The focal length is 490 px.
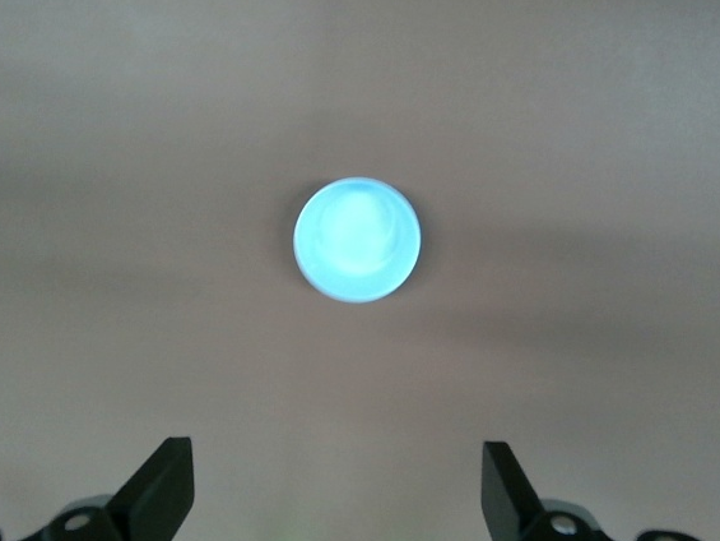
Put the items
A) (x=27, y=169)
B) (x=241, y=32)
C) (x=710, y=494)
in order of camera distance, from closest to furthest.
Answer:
(x=241, y=32) < (x=27, y=169) < (x=710, y=494)

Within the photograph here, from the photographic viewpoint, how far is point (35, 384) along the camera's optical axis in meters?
0.58

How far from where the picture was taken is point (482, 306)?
53.4 centimetres

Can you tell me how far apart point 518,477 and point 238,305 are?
0.45 metres

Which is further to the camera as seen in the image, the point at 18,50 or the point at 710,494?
the point at 710,494

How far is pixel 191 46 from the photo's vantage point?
0.46 meters

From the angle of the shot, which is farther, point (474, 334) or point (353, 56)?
point (474, 334)

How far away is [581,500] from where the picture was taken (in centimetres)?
61.0

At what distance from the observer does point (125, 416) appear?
1.934 ft

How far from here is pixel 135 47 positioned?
18.26 inches

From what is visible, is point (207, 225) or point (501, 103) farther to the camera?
point (207, 225)

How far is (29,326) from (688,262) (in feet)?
2.37

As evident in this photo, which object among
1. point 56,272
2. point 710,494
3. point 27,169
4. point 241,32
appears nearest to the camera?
point 241,32

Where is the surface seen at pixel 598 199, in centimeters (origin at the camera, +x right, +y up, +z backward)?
(24.3, 7.2, -49.4)

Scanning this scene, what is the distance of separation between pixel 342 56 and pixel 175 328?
13.27 inches

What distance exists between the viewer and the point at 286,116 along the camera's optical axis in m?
0.48

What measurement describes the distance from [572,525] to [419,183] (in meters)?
0.42

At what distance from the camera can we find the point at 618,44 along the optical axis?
449 mm

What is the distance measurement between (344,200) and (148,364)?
0.29 m

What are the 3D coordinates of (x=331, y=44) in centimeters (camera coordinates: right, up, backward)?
(-2.6, 21.0, -45.8)

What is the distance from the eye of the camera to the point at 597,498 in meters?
0.61

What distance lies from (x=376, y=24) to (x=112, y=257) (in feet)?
1.17

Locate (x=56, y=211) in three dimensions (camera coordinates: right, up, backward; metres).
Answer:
(-0.313, 0.061, -0.515)
